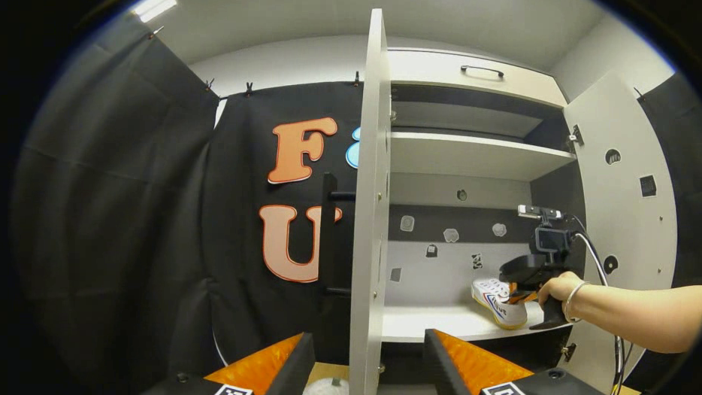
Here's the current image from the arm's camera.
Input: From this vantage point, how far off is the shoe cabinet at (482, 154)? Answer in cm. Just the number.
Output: 56
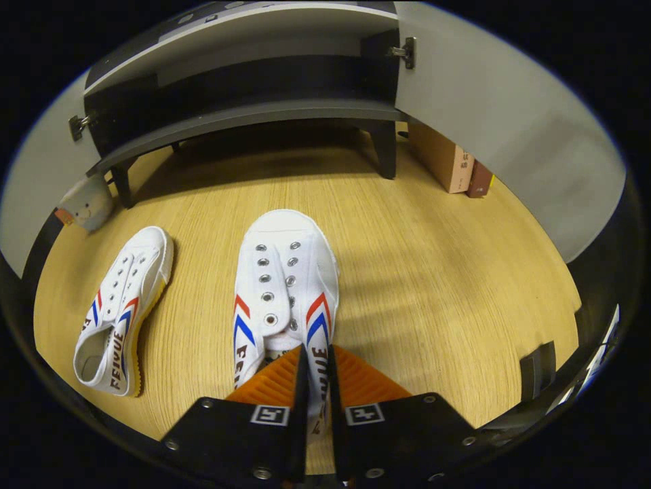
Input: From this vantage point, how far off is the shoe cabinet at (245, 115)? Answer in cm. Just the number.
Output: 21
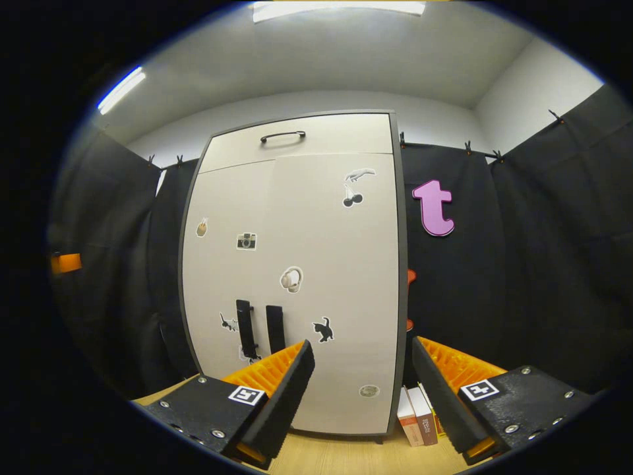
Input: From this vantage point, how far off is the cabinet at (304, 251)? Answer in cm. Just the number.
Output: 40
